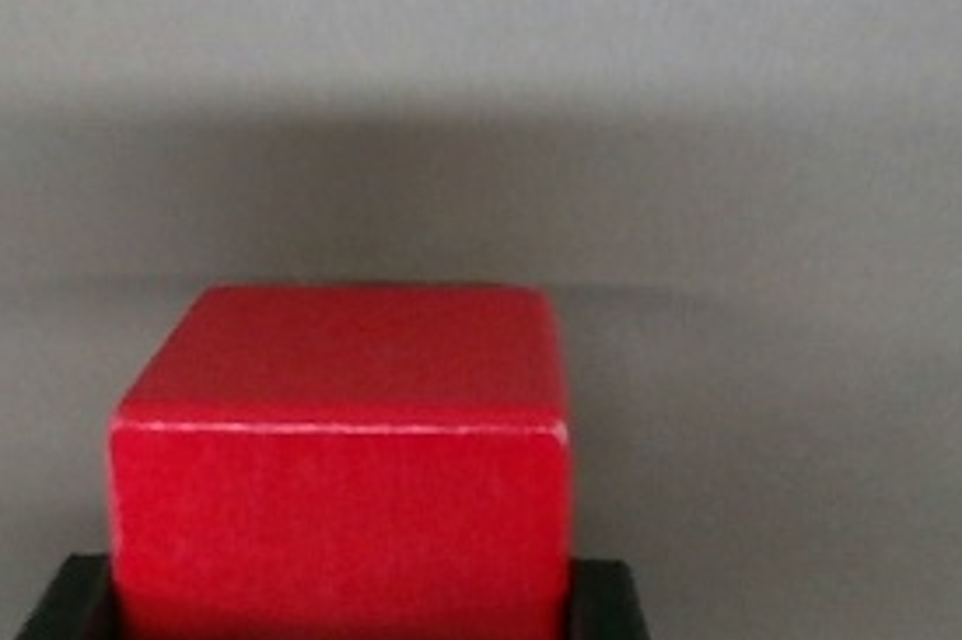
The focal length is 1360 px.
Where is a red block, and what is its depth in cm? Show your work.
Location: (341, 456)
Opposite edges: (113, 557), (568, 557)
Apparent size = 568 - 113 = 455 px
Actual size ~ 4.9 cm
Distance from the camera = focal length * actual size / apparent size = 1360 * 4.9 / 455 = 14.6 cm
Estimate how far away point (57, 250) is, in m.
0.20
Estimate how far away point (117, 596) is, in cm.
14.8
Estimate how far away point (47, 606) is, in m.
0.15
